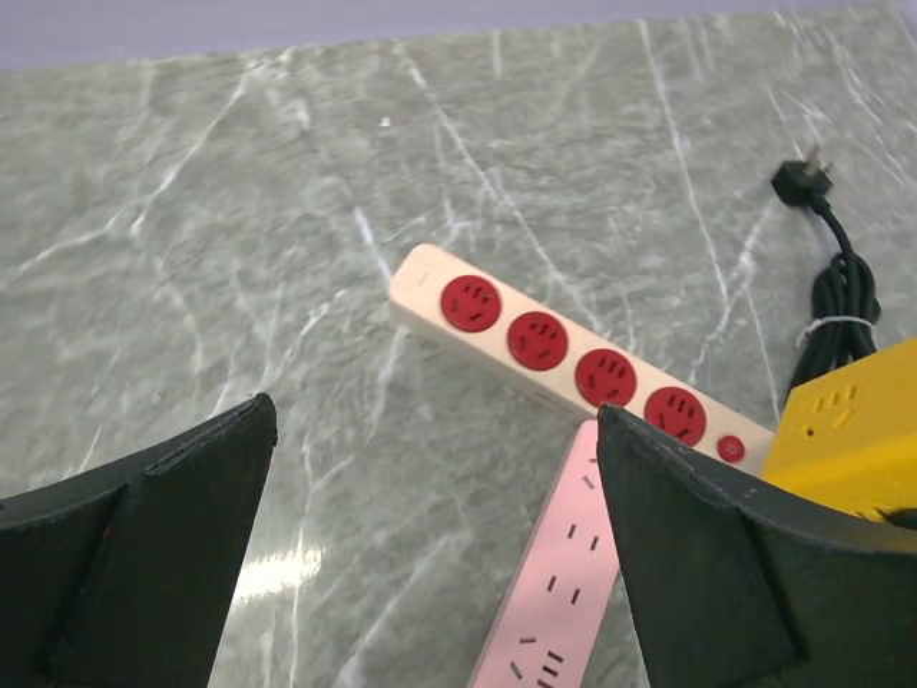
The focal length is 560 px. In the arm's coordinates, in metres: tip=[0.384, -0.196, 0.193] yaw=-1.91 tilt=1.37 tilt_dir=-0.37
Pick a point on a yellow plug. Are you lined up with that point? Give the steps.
Yellow plug: pixel (846, 443)
Going straight down, the gripper lands at: (394, 529)
Error right in the image ≈ 0.130 m
Error up in the image ≈ 0.001 m
Image right, in the arm's axes = (cos(yaw), sin(yaw)) = (cos(-1.91), sin(-1.91)) = (-0.333, -0.943)
Image up, in the arm's axes = (-sin(yaw), cos(yaw)) = (0.943, -0.333)
Move = error right × image right + error up × image up = 0.130 × (-0.333, -0.943) + 0.001 × (0.943, -0.333) = (-0.042, -0.123) m
Target = tip + move = (0.384, -0.196) + (-0.042, -0.123) = (0.342, -0.319) m
Distance to move = √((-0.042)² + (-0.123)²) = 0.130 m
Lined up (within 0.02 m)? 0.130 ≥ 0.02, so no
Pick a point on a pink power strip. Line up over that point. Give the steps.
Pink power strip: pixel (549, 619)
Going straight down, the gripper lands at: (394, 529)
Error right in the image ≈ 0.074 m
Error up in the image ≈ -0.045 m
Image right, in the arm's axes = (cos(yaw), sin(yaw)) = (cos(-1.91), sin(-1.91)) = (-0.333, -0.943)
Image up, in the arm's axes = (-sin(yaw), cos(yaw)) = (0.943, -0.333)
Move = error right × image right + error up × image up = 0.074 × (-0.333, -0.943) + (-0.045) × (0.943, -0.333) = (-0.067, -0.055) m
Target = tip + move = (0.384, -0.196) + (-0.067, -0.055) = (0.317, -0.251) m
Distance to move = √((-0.067)² + (-0.055)²) = 0.087 m
Lined up to begin with (within 0.02 m)? 0.087 ≥ 0.02, so no
